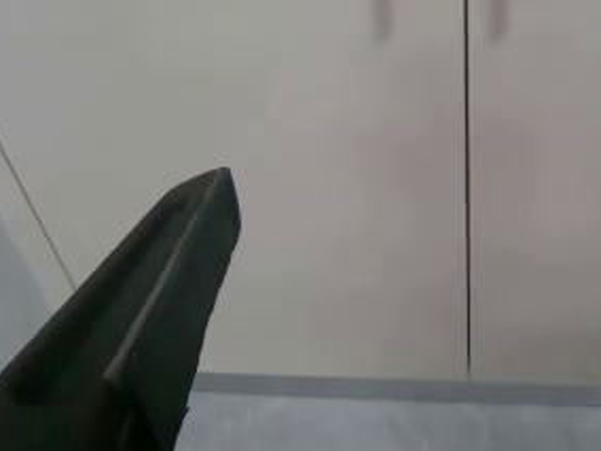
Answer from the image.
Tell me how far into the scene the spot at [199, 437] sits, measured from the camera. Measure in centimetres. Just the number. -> 93.4
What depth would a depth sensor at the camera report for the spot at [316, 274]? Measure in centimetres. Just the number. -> 71.1
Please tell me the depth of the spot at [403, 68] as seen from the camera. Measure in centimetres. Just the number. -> 53.8
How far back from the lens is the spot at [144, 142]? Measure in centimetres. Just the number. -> 64.1
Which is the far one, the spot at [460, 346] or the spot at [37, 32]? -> spot at [460, 346]
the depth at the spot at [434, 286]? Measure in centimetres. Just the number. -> 69.2
